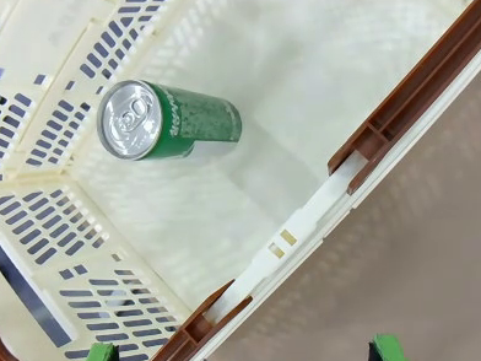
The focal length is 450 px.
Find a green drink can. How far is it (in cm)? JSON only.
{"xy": [146, 120], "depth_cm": 26.5}
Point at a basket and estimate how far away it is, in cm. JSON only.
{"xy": [63, 247], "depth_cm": 36.9}
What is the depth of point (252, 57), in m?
0.37
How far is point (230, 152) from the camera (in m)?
0.39
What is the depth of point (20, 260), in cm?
32.1
